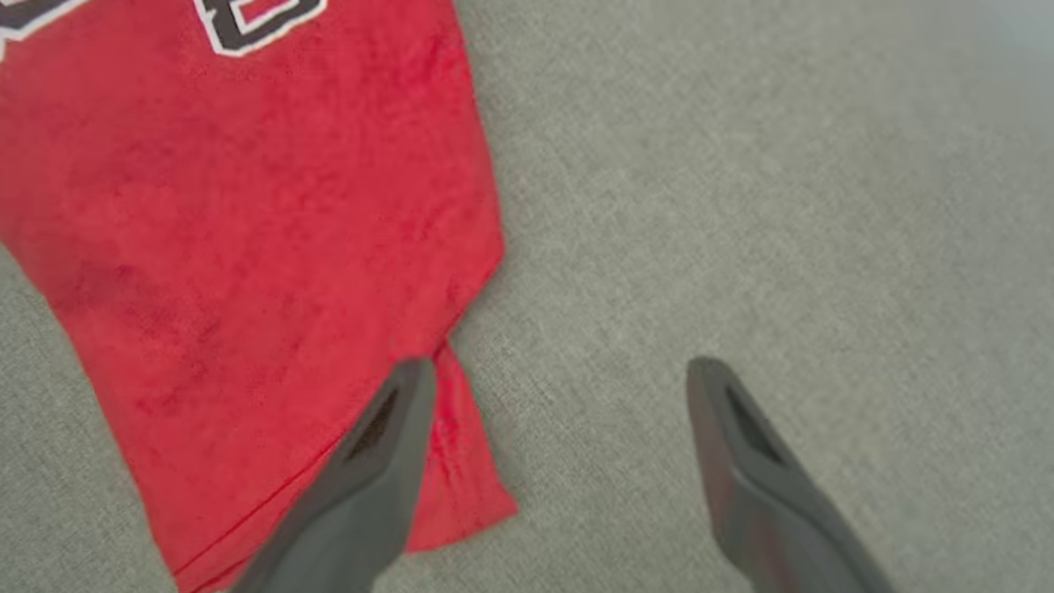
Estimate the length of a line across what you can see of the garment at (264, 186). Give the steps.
Real size ≈ 14.2 cm
Edge pixels: (2, 240), (483, 142)
Apparent size = √((483 - 2)² + (240 - 142)²) = 491 px
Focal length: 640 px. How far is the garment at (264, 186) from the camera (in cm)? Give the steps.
Depth = focal length × real size / apparent size = 640 × 14.2 / 491 = 18.5 cm
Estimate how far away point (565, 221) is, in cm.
22.6
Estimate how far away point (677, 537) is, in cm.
21.8
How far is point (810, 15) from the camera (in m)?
0.268
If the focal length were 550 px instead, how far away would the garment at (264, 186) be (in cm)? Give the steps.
Depth = focal length × real size / apparent size = 550 × 14.2 / 491 = 15.9 cm
